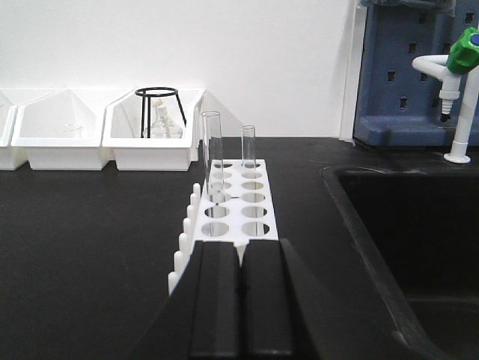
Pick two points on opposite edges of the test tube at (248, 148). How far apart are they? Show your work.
Real size ~ 5.6 cm
Opposite edges: (248, 125), (248, 177)
Size in the image = 177 - 125 = 52 px
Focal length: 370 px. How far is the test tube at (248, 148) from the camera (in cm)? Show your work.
Depth = focal length * real size / size in the image = 370 * 5.6 / 52 = 39.8 cm
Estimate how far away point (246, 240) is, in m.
0.303
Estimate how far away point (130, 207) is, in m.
0.545
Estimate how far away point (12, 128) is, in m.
0.651
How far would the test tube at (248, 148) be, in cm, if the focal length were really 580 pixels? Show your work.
Depth = focal length * real size / size in the image = 580 * 5.6 / 52 = 62.5 cm
